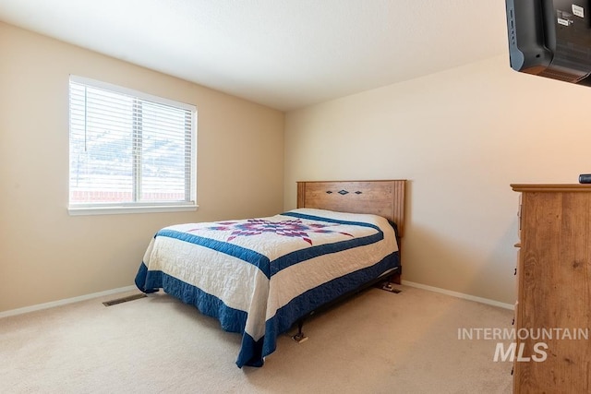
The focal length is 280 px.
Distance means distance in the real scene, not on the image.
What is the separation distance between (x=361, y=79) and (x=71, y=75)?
287cm

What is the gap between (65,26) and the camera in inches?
88.8

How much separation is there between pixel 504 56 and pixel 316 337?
9.67ft

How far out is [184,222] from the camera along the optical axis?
133 inches

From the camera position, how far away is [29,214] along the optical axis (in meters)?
2.36

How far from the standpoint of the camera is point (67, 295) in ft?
8.36

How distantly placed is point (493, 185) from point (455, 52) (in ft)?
4.21

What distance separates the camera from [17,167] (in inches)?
90.4

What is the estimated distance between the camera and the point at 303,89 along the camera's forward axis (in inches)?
139

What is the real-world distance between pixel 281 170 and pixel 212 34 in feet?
8.07

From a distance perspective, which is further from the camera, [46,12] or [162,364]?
[46,12]

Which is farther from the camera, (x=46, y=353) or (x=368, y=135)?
(x=368, y=135)

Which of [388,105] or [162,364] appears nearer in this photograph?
[162,364]

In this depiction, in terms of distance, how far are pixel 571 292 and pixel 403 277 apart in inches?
95.0

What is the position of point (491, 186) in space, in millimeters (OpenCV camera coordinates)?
(1851, -96, 2645)

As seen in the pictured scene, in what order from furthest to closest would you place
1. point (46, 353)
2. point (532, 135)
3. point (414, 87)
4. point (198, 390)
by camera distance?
point (414, 87) > point (532, 135) > point (46, 353) > point (198, 390)

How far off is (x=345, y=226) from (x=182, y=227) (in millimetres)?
1590

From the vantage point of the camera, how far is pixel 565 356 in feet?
3.10

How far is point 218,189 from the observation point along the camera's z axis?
3.69 meters

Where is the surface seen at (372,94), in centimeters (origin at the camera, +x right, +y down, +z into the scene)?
(96, -128, 350)

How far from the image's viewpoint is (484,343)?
6.45ft

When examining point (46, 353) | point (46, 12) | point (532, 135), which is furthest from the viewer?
point (532, 135)

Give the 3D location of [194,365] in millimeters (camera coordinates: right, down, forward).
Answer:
(-598, 999, 1658)
